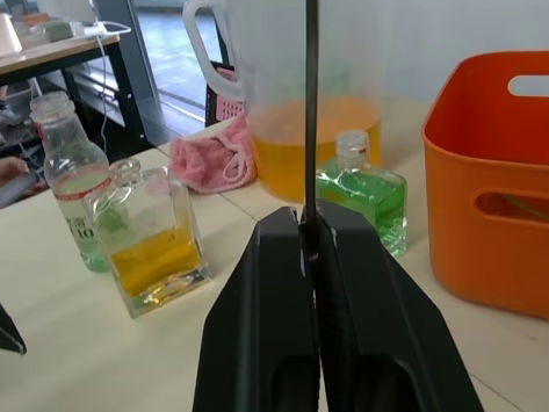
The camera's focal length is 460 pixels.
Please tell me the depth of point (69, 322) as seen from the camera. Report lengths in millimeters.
Around 443 millimeters

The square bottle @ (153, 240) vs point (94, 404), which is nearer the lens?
Point (94, 404)

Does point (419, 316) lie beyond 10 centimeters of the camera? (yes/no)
No

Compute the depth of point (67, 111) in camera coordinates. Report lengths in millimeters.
Around 431 millimeters

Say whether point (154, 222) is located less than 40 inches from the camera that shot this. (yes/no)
Yes

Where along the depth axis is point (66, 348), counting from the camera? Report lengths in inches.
Around 16.3 inches

